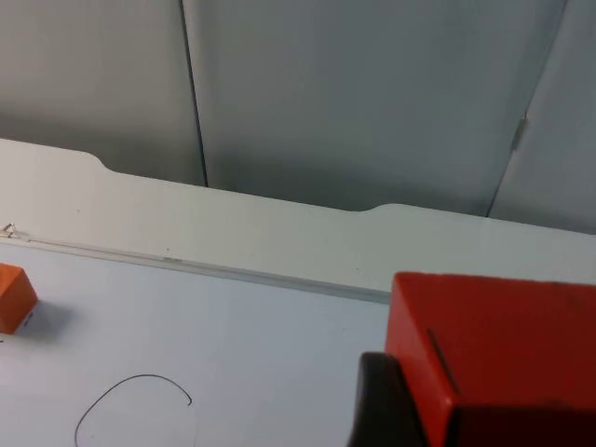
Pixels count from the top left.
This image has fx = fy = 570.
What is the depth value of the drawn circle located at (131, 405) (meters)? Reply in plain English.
In camera coordinates, the drawn circle located at (131, 405) has a depth of 0.529 m.
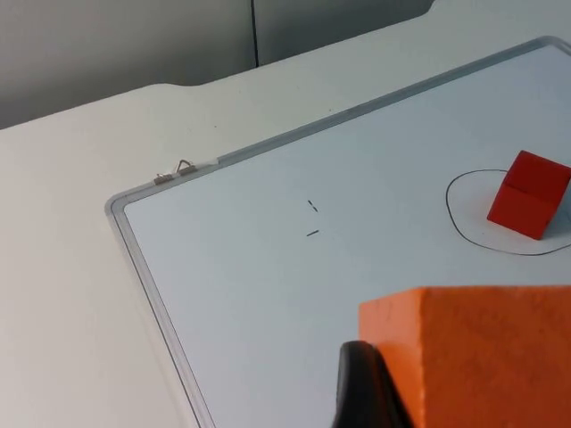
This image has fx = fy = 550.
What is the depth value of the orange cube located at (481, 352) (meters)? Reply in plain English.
In camera coordinates, the orange cube located at (481, 352) has a depth of 0.090 m.
